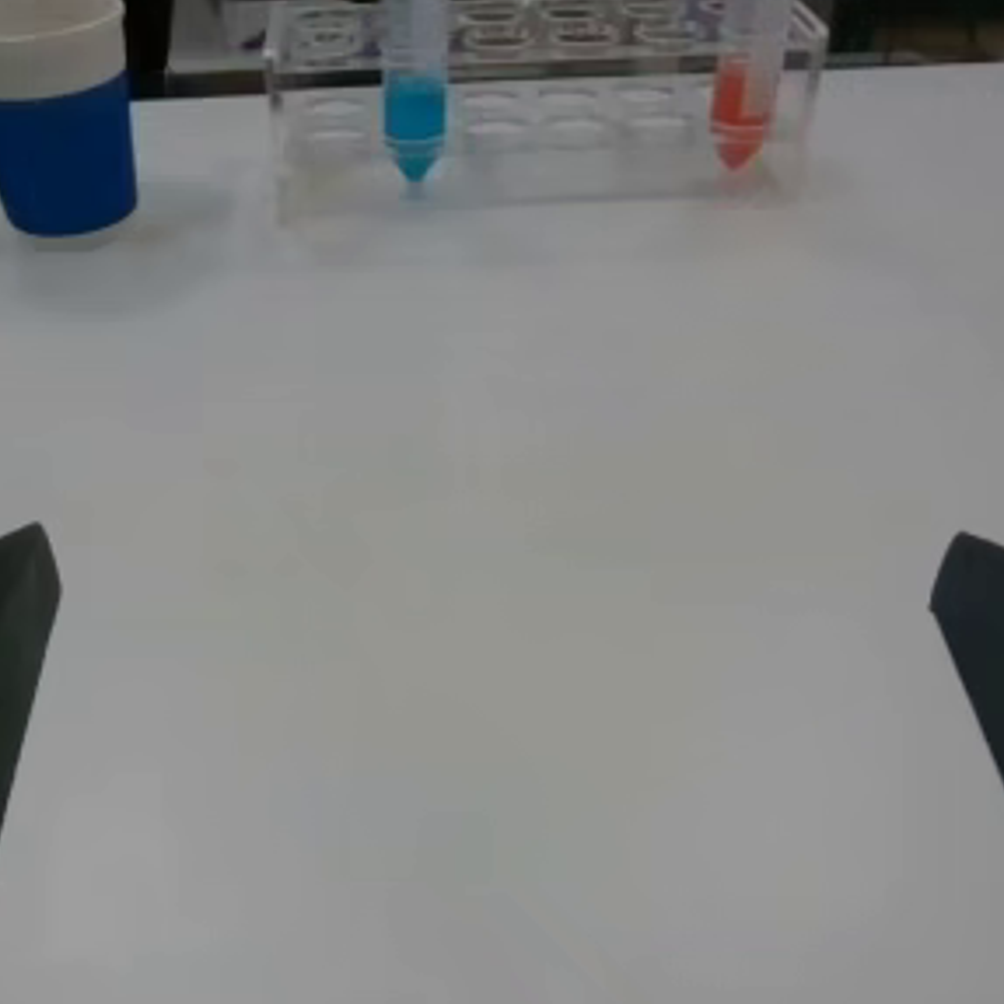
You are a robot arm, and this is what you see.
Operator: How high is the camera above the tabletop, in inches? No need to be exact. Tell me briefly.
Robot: The camera is at 9 in.
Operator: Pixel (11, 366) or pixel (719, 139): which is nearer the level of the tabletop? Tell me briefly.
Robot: It's pixel (11, 366).
